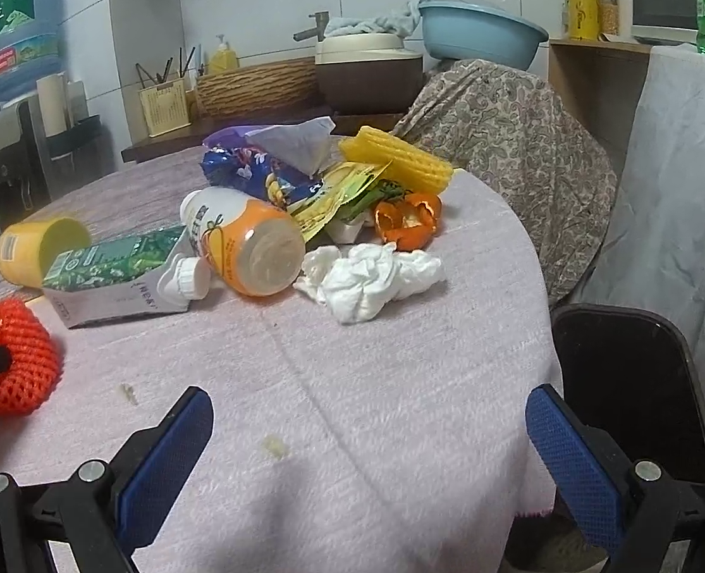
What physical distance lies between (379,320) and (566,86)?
1.28 metres

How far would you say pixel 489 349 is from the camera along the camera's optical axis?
0.21 meters

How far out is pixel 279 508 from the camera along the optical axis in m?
0.14

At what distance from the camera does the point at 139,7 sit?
0.85m

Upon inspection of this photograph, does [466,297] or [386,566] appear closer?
[386,566]

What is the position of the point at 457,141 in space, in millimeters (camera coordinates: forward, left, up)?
(802, -231, 321)

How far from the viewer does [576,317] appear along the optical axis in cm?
45.8

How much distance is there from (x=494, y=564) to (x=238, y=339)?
0.610ft

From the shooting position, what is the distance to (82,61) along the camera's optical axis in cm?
82.1

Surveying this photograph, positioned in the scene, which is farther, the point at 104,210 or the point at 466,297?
the point at 104,210

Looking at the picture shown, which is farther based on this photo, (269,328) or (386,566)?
(269,328)

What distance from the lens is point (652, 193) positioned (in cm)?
50.3

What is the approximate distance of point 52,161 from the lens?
2.614 ft

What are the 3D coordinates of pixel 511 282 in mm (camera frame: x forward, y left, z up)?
(254, -110, 3)

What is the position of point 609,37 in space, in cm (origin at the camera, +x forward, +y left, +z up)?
(63.9, -61.3, 59.9)

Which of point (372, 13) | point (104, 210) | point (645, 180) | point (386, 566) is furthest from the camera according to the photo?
point (372, 13)

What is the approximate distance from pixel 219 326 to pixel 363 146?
185 mm

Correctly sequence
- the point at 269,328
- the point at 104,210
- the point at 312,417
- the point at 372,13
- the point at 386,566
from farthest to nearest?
the point at 372,13
the point at 104,210
the point at 269,328
the point at 312,417
the point at 386,566

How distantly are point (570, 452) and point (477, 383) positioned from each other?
4.31 inches

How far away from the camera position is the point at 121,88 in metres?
0.88

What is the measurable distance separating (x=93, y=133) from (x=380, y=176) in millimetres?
1018

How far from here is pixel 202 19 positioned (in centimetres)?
108.3

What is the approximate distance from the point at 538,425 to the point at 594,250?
3.194 ft
